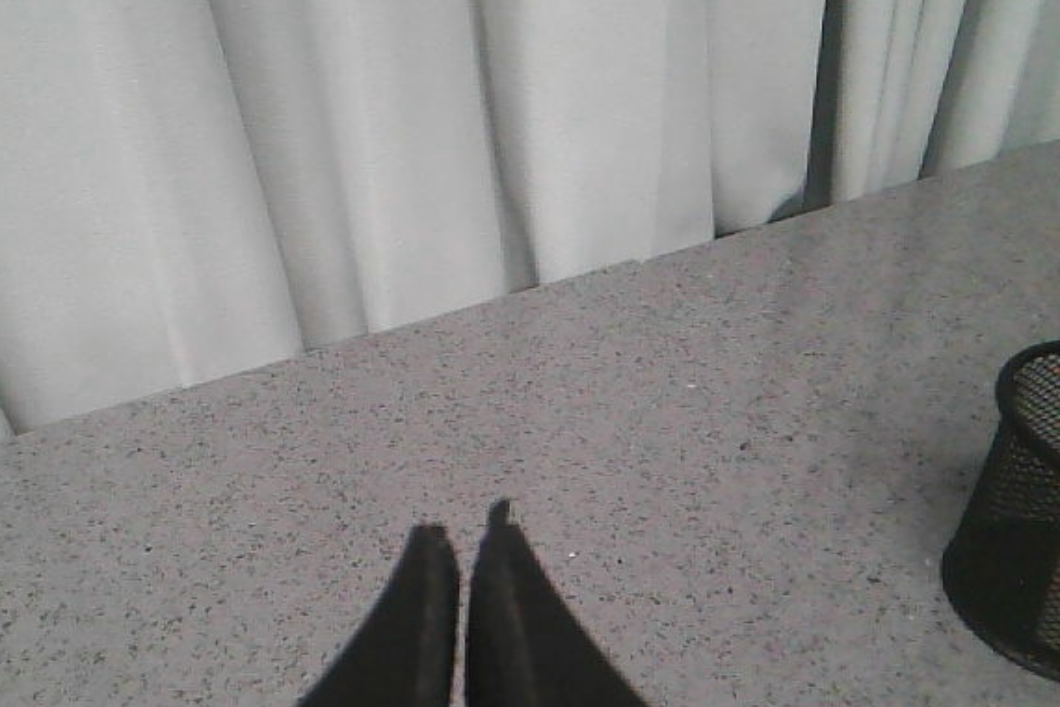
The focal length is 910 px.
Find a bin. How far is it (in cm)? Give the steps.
Pixel: (1014, 506)
Edges: (1000, 369), (1000, 653)
Size in pixels = 653 - 369 = 284 px
Actual size ≈ 10.7 cm
Distance from the camera = focal length · actual size / size in pixels = 910 · 10.7 / 284 = 34.3 cm
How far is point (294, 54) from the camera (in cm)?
45.9
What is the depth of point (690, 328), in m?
0.53
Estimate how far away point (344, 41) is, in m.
0.44
